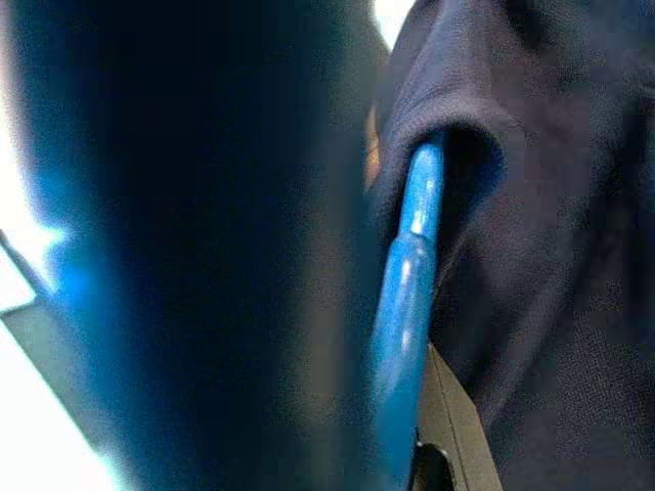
**Question:** Find out if the surface at (60, 160) is farther than 0.08 m from the camera
**Answer:** Yes.

**Question:** I need to know if the surface at (36, 20) is closer than 0.1 m to the camera.
**Answer:** No.

**Question:** Estimate the distance between the camera and the surface at (51, 158). Measure in m. Number only.
**Answer:** 0.181

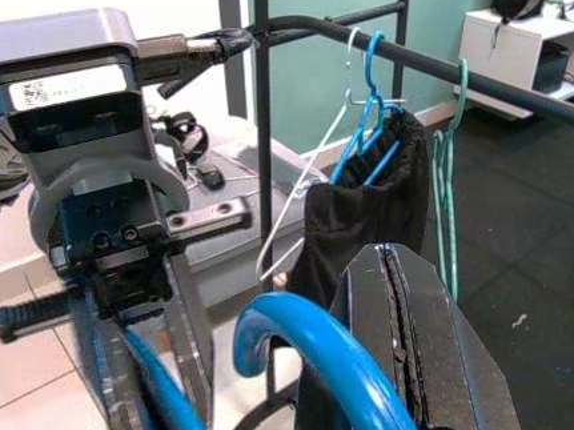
**Question:** Find out if the surface at (57, 35) is farther than 0.09 m from the camera
**Answer:** Yes.

**Question:** I need to know if the surface at (433, 321) is closer than 0.12 m to the camera.
**Answer:** Yes.

**Question:** Estimate the distance between the camera and the hook @ (348, 365). Measure in m. Number only.
**Answer:** 0.063

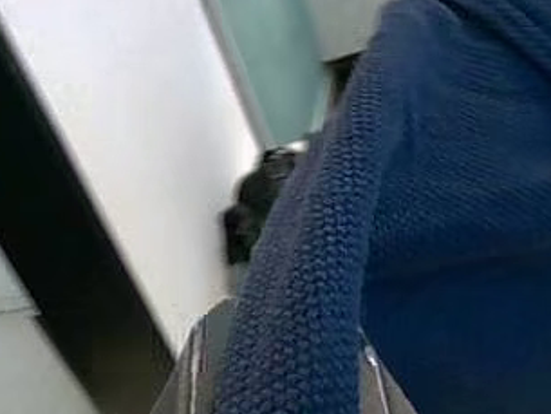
**Question:** Find out if the surface at (436, 174) is farther than 0.19 m from the camera
**Answer:** No.

**Question:** I need to know if the surface at (291, 261) is closer than 0.2 m to the camera.
**Answer:** Yes.

**Question:** Estimate the distance between the camera and the surface at (479, 91). Measure in m. Number only.
**Answer:** 0.126

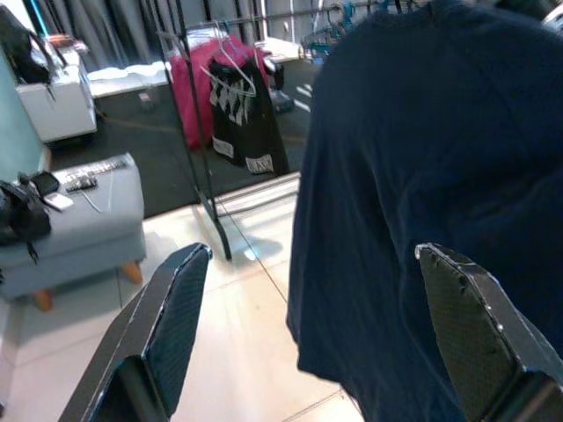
**Question:** Find out if the surface at (183, 359) is farther than 0.04 m from the camera
**Answer:** Yes.

**Question:** I need to know if the surface at (182, 44) is closer than 0.59 m to the camera.
**Answer:** No.

**Question:** Estimate the distance between the camera and the surface at (112, 391). Measure in m. Number only.
**Answer:** 0.065

